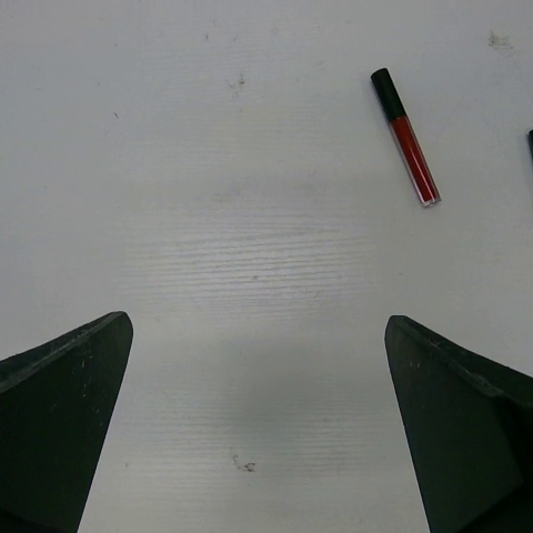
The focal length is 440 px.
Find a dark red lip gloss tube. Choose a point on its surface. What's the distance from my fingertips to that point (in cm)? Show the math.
Where the fingertips would meet: pixel (258, 323), depth: about 14.9 cm
Dark red lip gloss tube: pixel (393, 108), depth: about 30.3 cm
Forward = object depth - fingertip depth = 30.3 - 14.9 = 15.4 cm
Right of the fingertips: about 8.9 cm
Down from the fingertips: about -13.3 cm
Total distance = sqrt(forward^2 + right^2 + down^2) = sqrt(15.4^2 + 8.9^2 + (-13.3)^2) = 22.2 cm
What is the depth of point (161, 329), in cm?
30.2
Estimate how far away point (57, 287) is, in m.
0.305
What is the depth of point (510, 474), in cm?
7.2
